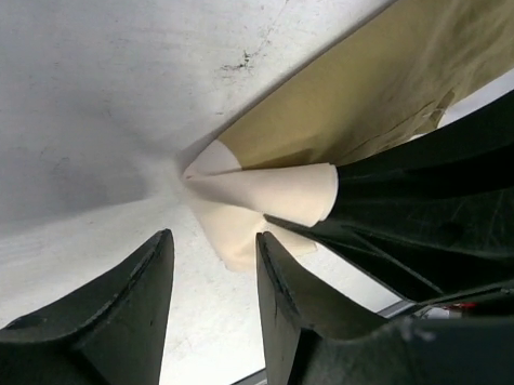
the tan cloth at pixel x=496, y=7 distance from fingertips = 7 in
